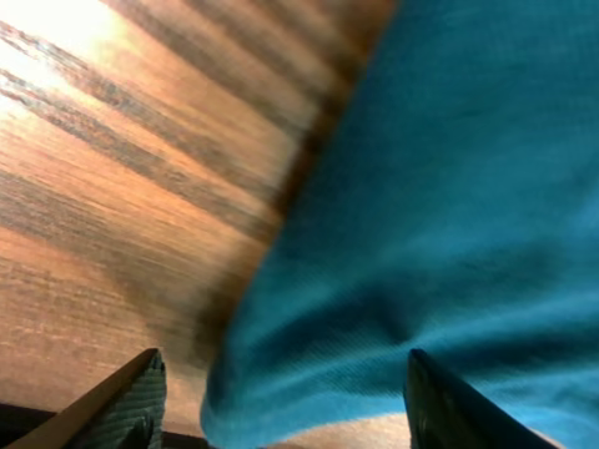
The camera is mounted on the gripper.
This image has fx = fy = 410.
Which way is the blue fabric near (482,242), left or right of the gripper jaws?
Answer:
right
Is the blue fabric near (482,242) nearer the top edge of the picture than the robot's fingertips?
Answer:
yes
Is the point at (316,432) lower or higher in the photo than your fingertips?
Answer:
lower
